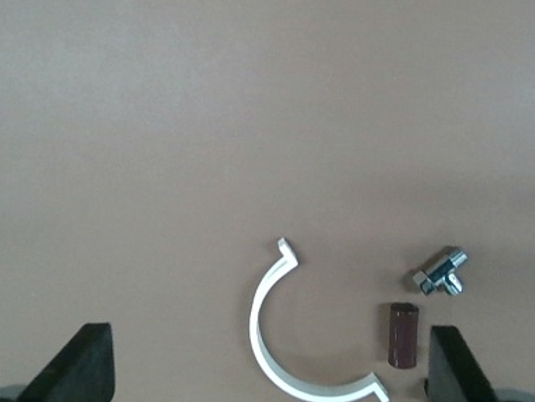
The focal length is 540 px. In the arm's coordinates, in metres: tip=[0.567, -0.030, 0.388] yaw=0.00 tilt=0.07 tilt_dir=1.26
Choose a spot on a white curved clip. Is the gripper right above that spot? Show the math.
White curved clip: at (330, 395)
Where the gripper would land: (288, 203)
Offset right in the image ~ 0.040 m
Offset up in the image ~ -0.198 m
Image right, in the arm's axes = (cos(yaw), sin(yaw)) = (cos(0.00), sin(0.00)) = (1.000, 0.000)
Image up, in the arm's axes = (-sin(yaw), cos(yaw)) = (0.000, 1.000)
Move = offset right * image right + offset up * image up = 0.040 * (1.000, 0.000) + (-0.198) * (0.000, 1.000) = (0.040, -0.198) m
Target = tip + move = (0.567, -0.030) + (0.040, -0.198) = (0.607, -0.228) m
Distance to move = sqrt(0.040**2 + (-0.198)**2) = 0.202 m
Lined up (within 0.02 m)? 0.202 >= 0.02, so no
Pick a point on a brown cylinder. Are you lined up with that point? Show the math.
Brown cylinder: at (404, 313)
Where the gripper would land: (288, 203)
Offset right in the image ~ 0.115 m
Offset up in the image ~ -0.112 m
Image right, in the arm's axes = (cos(yaw), sin(yaw)) = (cos(0.00), sin(0.00)) = (1.000, 0.000)
Image up, in the arm's axes = (-sin(yaw), cos(yaw)) = (0.000, 1.000)
Move = offset right * image right + offset up * image up = 0.115 * (1.000, 0.000) + (-0.112) * (0.000, 1.000) = (0.115, -0.112) m
Target = tip + move = (0.567, -0.030) + (0.115, -0.112) = (0.682, -0.142) m
Distance to move = sqrt(0.115**2 + (-0.112)**2) = 0.161 m
Lined up (within 0.02 m)? 0.161 >= 0.02, so no
